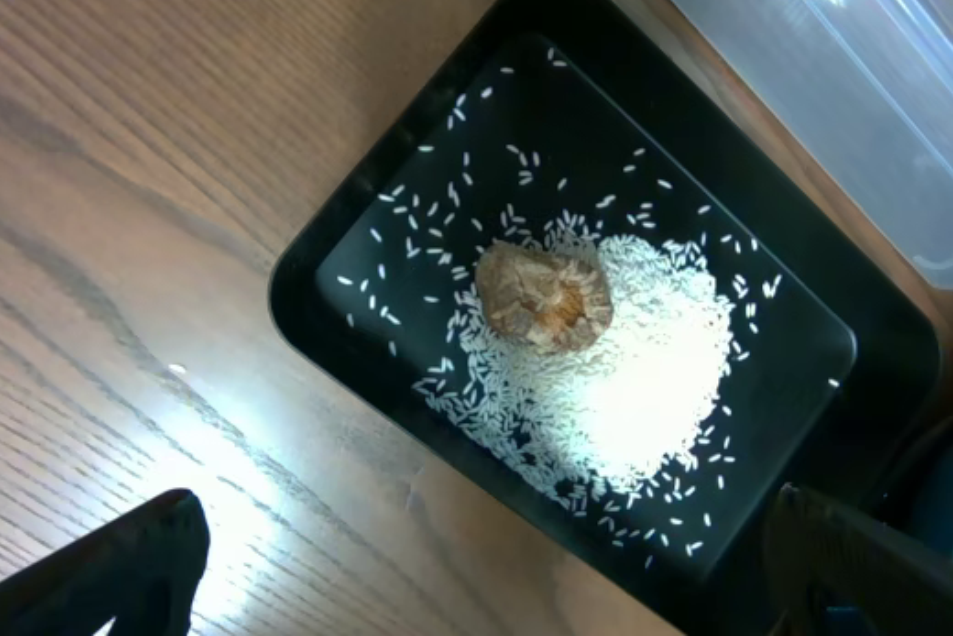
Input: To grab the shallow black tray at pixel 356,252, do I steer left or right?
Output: left
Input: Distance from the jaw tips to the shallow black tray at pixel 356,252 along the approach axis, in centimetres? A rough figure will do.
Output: 17
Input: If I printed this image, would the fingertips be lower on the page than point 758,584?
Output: no
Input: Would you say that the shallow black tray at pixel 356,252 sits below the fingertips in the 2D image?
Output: no
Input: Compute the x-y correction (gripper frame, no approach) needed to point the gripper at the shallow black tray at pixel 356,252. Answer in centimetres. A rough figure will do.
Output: 6 left / 2 down
